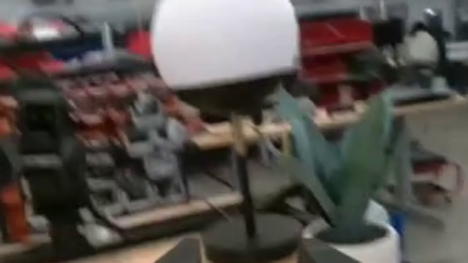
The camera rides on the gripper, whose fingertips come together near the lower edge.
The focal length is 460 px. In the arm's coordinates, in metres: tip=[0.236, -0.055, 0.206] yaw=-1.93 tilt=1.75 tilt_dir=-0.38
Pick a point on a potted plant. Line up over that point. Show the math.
Potted plant: at (340, 169)
Spot straight below the gripper: below the image
Gap right in the image ≈ 0.117 m
Gap up in the image ≈ 0.341 m
Image right, in the arm's axes = (cos(yaw), sin(yaw)) = (cos(-1.93), sin(-1.93)) = (-0.352, -0.936)
Image up, in the arm's axes = (-sin(yaw), cos(yaw)) = (0.936, -0.352)
Move = gap right × image right + gap up × image up = 0.117 × (-0.352, -0.936) + 0.341 × (0.936, -0.352) = (0.278, -0.230) m
Goal = tip + move = (0.236, -0.055) + (0.278, -0.230) = (0.514, -0.285) m
Distance to move = √(0.278² + (-0.230)²) = 0.361 m
Lined up before the move (within 0.02 m)? 0.361 ≥ 0.02, so no
